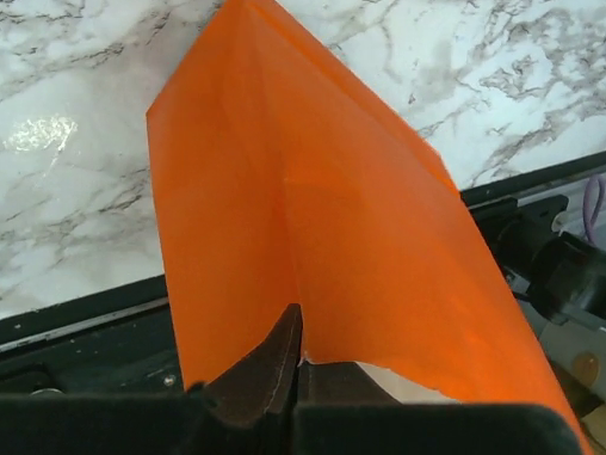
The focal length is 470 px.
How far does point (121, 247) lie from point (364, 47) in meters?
0.244

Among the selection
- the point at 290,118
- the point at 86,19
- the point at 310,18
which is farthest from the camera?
the point at 310,18

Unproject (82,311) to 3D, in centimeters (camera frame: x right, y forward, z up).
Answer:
(-17.3, 37.1, -6.6)

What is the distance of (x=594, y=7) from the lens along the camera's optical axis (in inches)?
18.35

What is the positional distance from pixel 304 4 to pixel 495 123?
24.8cm

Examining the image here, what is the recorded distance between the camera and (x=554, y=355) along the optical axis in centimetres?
72.6

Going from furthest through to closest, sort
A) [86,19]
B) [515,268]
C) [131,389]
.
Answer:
[515,268] → [131,389] → [86,19]

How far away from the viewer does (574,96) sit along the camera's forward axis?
516 millimetres

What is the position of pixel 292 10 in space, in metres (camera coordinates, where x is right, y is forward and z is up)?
(-0.007, 0.336, 0.152)

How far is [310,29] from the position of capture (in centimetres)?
34.8

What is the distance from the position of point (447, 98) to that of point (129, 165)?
286 mm

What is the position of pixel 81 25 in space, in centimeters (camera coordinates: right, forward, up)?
(-13.0, 28.5, 11.8)

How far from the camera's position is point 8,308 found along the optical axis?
0.341 meters

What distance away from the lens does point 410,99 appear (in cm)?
41.6

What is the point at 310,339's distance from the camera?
0.106m

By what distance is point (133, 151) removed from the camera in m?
0.331

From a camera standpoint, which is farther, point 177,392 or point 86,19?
point 177,392

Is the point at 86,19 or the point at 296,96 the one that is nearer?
the point at 296,96

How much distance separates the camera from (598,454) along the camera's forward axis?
2.088ft

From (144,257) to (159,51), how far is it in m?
0.153

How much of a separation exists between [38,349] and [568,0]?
56.5cm

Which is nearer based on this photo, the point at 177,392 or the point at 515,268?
the point at 177,392

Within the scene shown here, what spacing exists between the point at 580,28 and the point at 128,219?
0.472m
